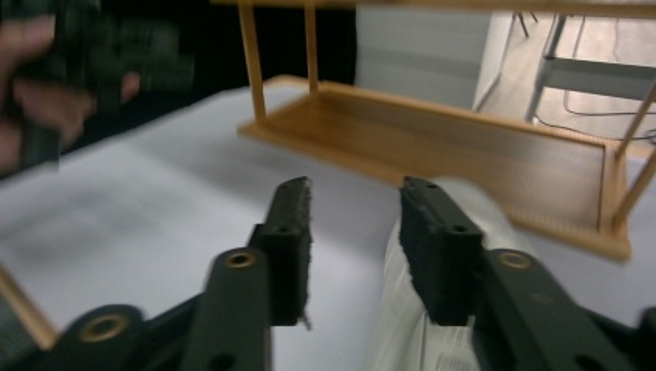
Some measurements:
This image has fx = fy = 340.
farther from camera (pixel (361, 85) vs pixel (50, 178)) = Pixel (361, 85).
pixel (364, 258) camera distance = 0.298 m.
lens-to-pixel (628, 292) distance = 0.259 m.
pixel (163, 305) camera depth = 0.267 m.
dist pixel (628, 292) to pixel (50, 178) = 0.615 m.
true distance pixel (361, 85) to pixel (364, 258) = 1.963 m.
